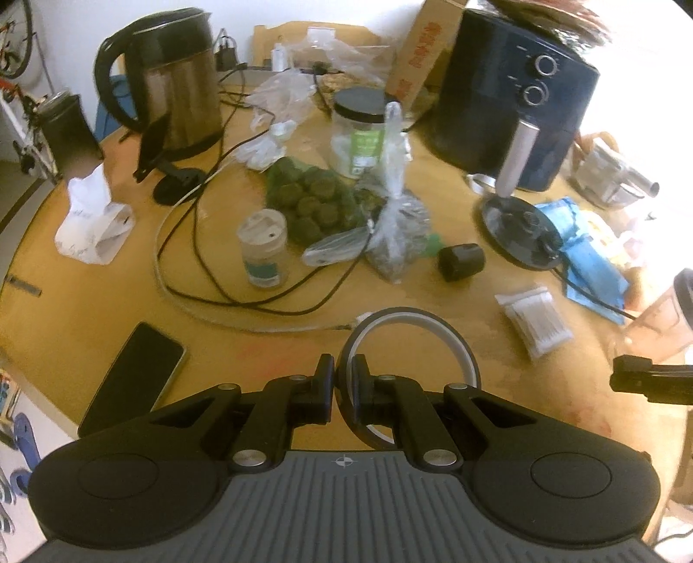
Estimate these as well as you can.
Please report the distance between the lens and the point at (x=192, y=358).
30.2 centimetres
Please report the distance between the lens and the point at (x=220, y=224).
40.4 centimetres
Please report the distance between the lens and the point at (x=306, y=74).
58.8 centimetres
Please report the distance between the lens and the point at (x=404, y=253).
37.6 centimetres
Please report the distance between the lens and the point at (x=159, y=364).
28.3 centimetres
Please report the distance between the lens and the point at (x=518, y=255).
40.0 centimetres
